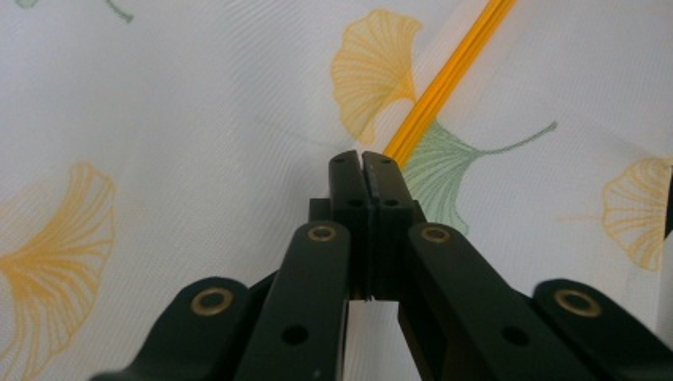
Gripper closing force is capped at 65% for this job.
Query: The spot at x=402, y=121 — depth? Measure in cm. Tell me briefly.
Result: The depth is 12.8 cm.
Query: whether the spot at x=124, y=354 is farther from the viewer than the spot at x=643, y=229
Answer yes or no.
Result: No
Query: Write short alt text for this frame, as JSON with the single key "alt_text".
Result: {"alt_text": "Black gripper jaws closed together above a pale leaf-patterned surface, with a thin yellow-orange strip extending from the tips"}
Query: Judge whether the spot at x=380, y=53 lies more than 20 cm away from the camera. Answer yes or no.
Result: No
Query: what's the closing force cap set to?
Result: 65%
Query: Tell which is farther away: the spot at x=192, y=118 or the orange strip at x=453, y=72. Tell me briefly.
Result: The orange strip at x=453, y=72 is further away.
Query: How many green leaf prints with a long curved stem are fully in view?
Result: One
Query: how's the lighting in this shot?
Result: Dim and soft
